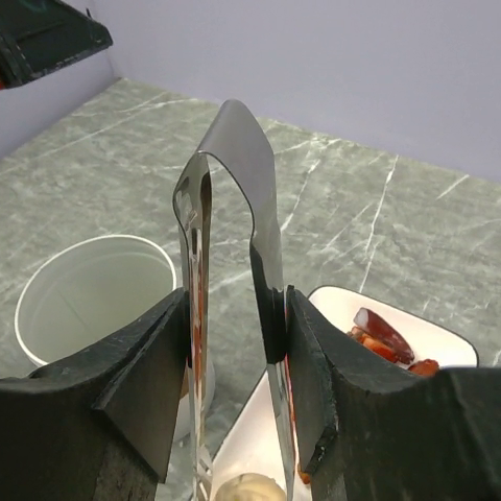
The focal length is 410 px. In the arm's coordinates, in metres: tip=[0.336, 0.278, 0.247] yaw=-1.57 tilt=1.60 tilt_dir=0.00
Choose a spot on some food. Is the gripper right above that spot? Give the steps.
Food: pixel (248, 485)
Where the gripper would land: (277, 464)
Gap right in the picture ~ -0.020 m
Gap up in the picture ~ -0.019 m
Picture right, in the arm's axes = (cos(yaw), sin(yaw)) = (cos(-1.57), sin(-1.57)) = (0.001, -1.000)
Picture up, in the arm's axes = (-sin(yaw), cos(yaw)) = (1.000, 0.001)
Move = gap right * picture right + gap up * picture up = -0.020 * (0.001, -1.000) + (-0.019) * (1.000, 0.001) = (-0.019, 0.020) m
Goal = tip + move = (0.336, 0.278) + (-0.019, 0.020) = (0.317, 0.298) m
Distance to move = sqrt((-0.019)**2 + 0.020**2) = 0.028 m
Lined up (within 0.02 m)? 0.028 >= 0.02, so no
